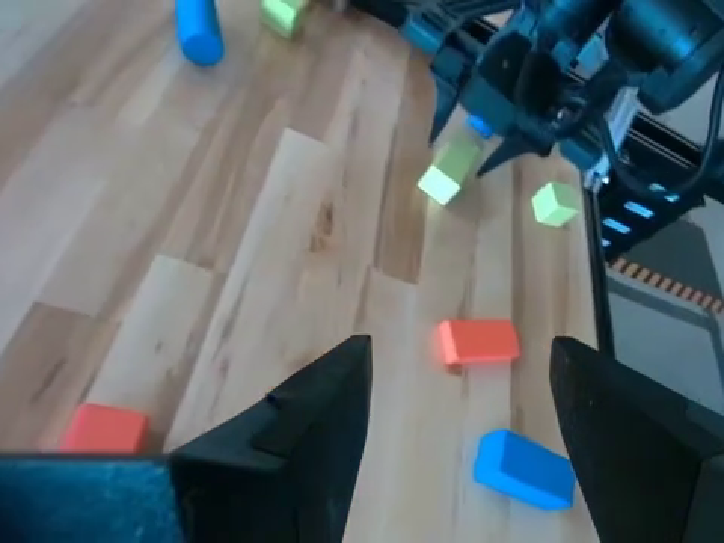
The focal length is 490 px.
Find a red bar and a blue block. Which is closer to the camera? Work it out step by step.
Red bar: pixel (478, 341), depth ≈ 37.0 cm
Blue block: pixel (522, 466), depth ≈ 31.8 cm
Comparison: 31.8 < 37.0
Closer: blue block
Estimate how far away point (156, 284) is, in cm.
29.5
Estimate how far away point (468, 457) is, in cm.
33.7
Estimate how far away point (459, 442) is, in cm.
33.9
